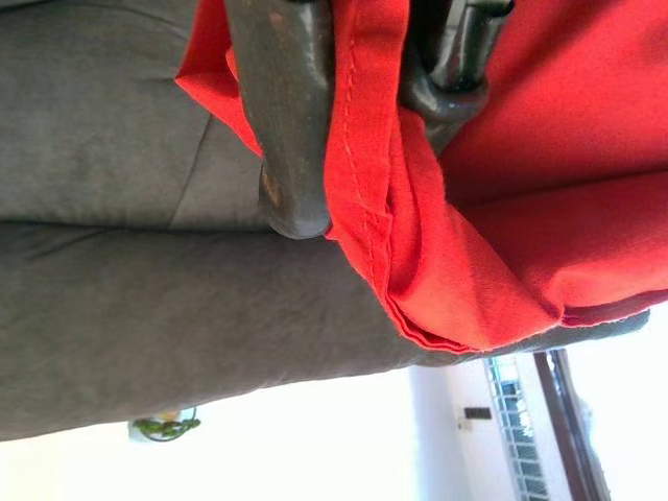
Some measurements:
* **farther from lens, the spot at pixel [624, 312] or the spot at pixel [126, 307]:** The spot at pixel [126, 307].
* **further back: the spot at pixel [176, 139] or the spot at pixel [385, 205]:** The spot at pixel [176, 139].
* **the spot at pixel [30, 203] distance from the spot at pixel [126, 307]:** 14 centimetres.
* **farther one between the spot at pixel [628, 273] and the spot at pixel [30, 203]:** The spot at pixel [30, 203].
* **the spot at pixel [104, 360] distance to camera:** 43 centimetres.
